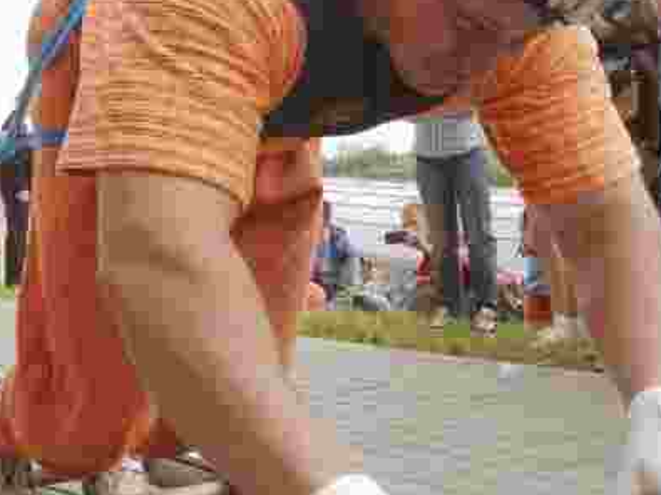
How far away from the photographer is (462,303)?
8.29 metres

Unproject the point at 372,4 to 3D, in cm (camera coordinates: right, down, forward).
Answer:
(7, -40, 210)

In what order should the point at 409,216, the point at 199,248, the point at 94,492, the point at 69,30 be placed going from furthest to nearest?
1. the point at 409,216
2. the point at 94,492
3. the point at 69,30
4. the point at 199,248

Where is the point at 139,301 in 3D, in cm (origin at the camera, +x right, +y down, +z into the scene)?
(-28, 8, 184)

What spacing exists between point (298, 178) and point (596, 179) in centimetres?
73

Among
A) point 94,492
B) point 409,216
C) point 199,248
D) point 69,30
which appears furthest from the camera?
point 409,216

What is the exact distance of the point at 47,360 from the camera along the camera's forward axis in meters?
2.99

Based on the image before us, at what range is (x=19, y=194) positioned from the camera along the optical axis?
1294 cm

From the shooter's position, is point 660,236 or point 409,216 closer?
point 660,236

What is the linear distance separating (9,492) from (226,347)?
5.67 ft

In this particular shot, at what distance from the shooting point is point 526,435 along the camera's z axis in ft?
15.6

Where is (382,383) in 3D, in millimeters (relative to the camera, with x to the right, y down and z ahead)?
(248, 658, 6159)

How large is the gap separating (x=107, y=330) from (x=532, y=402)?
2980 millimetres

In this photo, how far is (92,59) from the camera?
1.98 meters

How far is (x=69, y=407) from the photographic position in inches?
116

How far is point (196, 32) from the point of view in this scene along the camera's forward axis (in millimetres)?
1891

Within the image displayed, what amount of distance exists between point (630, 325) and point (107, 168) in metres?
1.10

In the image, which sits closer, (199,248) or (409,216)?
(199,248)

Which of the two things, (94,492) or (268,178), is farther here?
(94,492)

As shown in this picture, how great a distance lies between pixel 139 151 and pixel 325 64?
46 cm

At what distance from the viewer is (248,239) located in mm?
2908

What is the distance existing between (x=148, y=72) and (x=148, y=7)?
0.12 meters

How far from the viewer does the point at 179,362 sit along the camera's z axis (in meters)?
1.82
